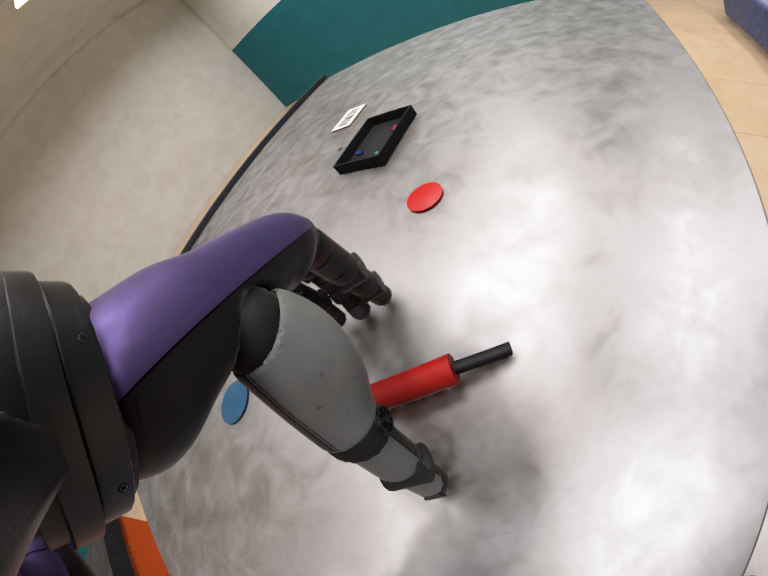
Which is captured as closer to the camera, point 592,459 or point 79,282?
point 592,459

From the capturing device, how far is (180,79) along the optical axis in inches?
172.91

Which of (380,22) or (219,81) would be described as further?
(219,81)

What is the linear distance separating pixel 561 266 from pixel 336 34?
5.749 metres

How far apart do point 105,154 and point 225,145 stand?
7.839 feet

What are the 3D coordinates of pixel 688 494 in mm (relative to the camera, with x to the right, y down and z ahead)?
(205, 139, 116)

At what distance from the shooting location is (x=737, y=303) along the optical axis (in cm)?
14.8

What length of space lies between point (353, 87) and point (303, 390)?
1123mm

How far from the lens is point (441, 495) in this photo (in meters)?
0.203

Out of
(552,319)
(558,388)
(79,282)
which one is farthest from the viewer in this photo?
(79,282)

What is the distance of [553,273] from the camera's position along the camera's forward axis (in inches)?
10.54

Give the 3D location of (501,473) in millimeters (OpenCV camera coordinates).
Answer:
(89, 140, 206)

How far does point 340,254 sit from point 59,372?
21.0 cm

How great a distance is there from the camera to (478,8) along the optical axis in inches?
118.06

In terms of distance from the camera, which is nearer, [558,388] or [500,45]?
[558,388]

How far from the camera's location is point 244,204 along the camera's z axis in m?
0.895

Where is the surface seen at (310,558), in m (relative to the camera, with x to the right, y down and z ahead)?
(-0.073, 0.269, 0.239)

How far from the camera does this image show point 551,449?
196mm

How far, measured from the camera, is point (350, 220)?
1.634 ft

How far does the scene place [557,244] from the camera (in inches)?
10.99

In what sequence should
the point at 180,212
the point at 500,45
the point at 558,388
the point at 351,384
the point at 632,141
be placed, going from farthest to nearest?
1. the point at 180,212
2. the point at 500,45
3. the point at 632,141
4. the point at 558,388
5. the point at 351,384

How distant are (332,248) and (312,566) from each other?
1.005 feet

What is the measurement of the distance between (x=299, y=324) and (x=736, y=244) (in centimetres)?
35.2
